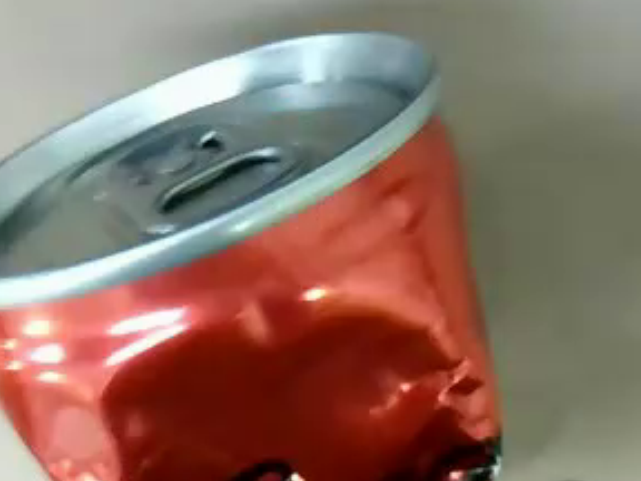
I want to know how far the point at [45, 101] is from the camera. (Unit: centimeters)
16.5 cm
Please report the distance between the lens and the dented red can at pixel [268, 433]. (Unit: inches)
3.7 in
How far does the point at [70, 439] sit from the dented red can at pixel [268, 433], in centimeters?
2.4 cm
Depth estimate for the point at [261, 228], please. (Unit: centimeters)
8.9 cm
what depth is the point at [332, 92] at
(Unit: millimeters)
123 mm
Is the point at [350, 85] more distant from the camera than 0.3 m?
No
